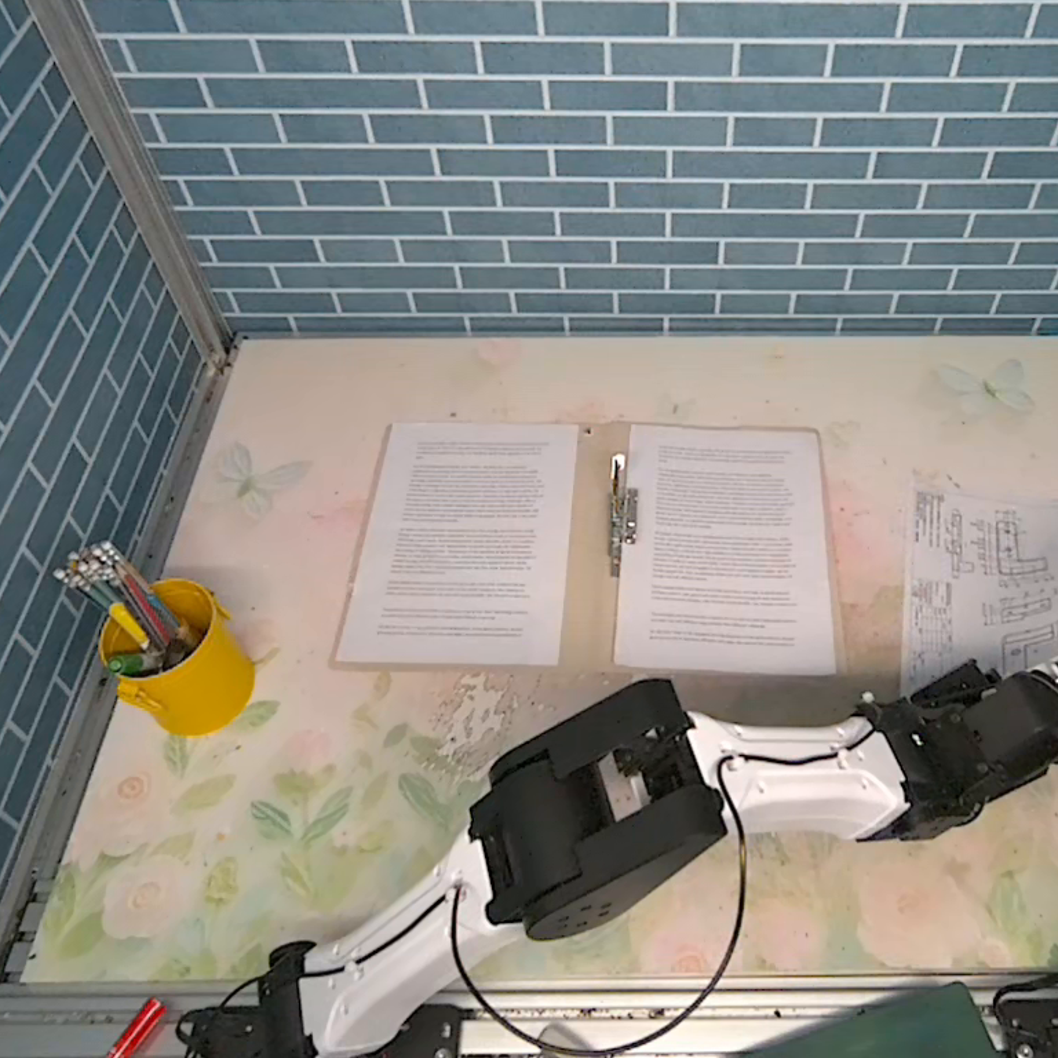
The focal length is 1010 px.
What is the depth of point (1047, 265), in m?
1.21
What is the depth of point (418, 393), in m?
1.19
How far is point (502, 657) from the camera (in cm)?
96.6
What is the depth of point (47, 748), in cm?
94.6
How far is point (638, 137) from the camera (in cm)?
106.4
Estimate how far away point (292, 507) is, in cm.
108.8
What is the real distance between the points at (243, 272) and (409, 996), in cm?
86.9
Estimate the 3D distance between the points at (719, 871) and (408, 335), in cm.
74.6
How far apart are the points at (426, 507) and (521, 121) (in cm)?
41.7
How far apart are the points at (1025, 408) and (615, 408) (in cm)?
48.1
